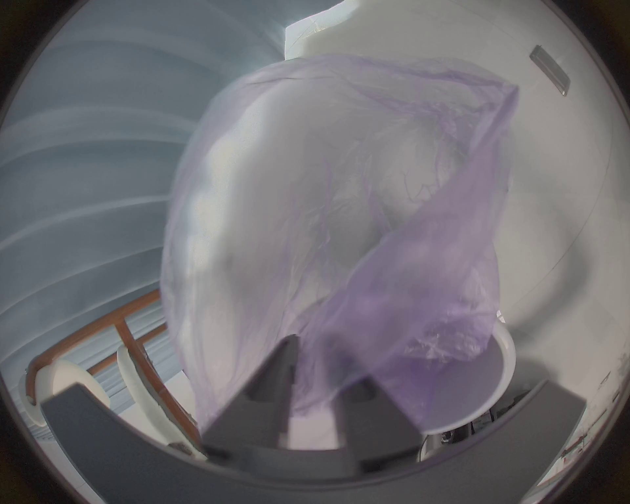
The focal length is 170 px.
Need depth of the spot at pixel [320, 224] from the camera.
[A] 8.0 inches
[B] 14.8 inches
[B]
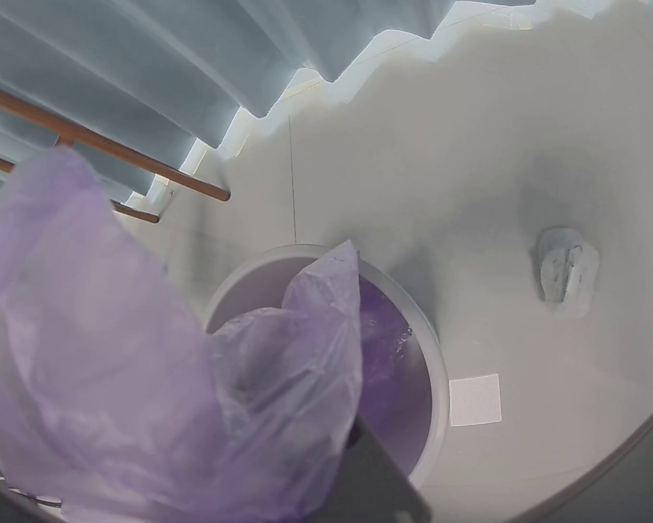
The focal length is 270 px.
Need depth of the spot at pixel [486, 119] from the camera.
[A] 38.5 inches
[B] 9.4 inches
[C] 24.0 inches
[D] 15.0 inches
[D]
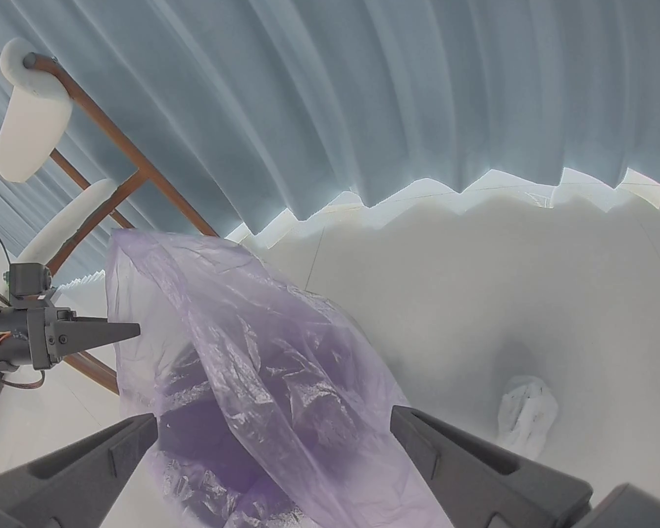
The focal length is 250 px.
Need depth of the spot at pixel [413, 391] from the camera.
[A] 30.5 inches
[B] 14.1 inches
[B]
